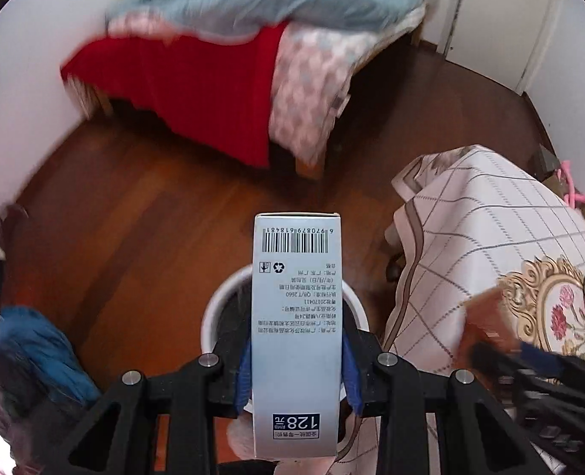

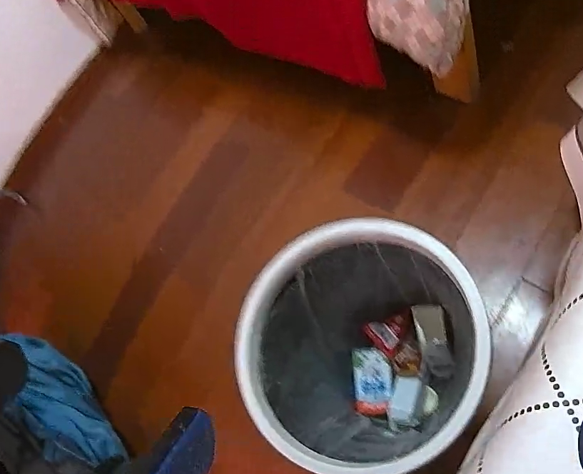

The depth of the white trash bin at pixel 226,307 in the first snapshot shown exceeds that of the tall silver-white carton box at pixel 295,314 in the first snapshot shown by 30.0 centimetres.
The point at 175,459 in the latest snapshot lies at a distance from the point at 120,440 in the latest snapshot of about 79.0 centimetres.
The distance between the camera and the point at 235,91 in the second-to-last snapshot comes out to 59.6 centimetres.
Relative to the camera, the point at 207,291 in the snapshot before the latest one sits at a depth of 67.2 centimetres.
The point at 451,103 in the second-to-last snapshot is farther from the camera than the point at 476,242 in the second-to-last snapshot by 92.7 centimetres.
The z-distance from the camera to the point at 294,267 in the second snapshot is 45.8 centimetres.
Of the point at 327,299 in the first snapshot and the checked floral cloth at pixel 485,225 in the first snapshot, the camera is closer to the point at 327,299 in the first snapshot.
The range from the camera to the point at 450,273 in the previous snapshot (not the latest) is 25.5 centimetres.
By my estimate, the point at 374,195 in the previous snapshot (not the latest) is 82.3 centimetres from the camera.
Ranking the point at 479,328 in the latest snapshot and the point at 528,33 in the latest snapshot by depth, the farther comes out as the point at 528,33 in the latest snapshot.
